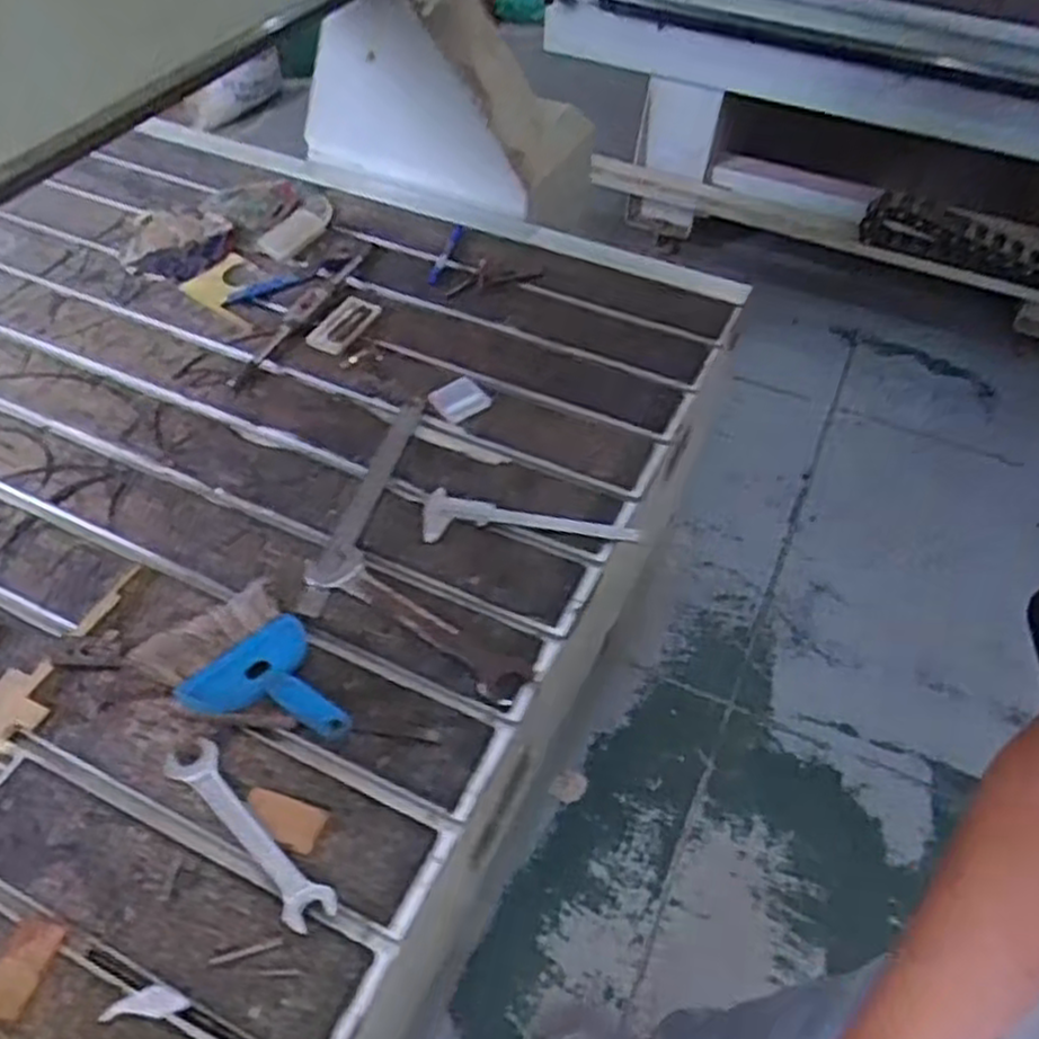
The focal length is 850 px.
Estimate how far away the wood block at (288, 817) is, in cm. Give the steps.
Edges: (247, 796), (326, 826)
Actual span parallel to the image plane ≈ 6.8 cm
Span in the image = √((326 - 247)² + (826 - 796)²) = 85 px
Distance from the camera = focal length · actual span / span in the image = 850 · 6.8 / 85 = 68.0 cm
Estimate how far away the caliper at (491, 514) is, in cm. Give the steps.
Edges: (422, 533), (639, 533)
Actual span parallel to the image plane ≈ 22.9 cm
Span in the image = 639 - 422 = 217 px
Distance from the camera = focal length · actual span / span in the image = 850 · 22.9 / 217 = 89.7 cm
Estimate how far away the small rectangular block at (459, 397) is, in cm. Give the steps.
Edges: (437, 413), (482, 388)
Actual span parallel to the image plane ≈ 6.1 cm
Span in the image = √((482 - 437)² + (413 - 388)²) = 51 px
Distance from the camera = focal length · actual span / span in the image = 850 · 6.1 / 51 = 101.7 cm
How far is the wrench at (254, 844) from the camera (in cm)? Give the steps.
Edges: (168, 755), (307, 929)
Actual span parallel to the image plane ≈ 17.8 cm
Span in the image = √((307 - 168)² + (929 - 755)²) = 223 px
Distance from the camera = focal length · actual span / span in the image = 850 · 17.8 / 223 = 67.8 cm
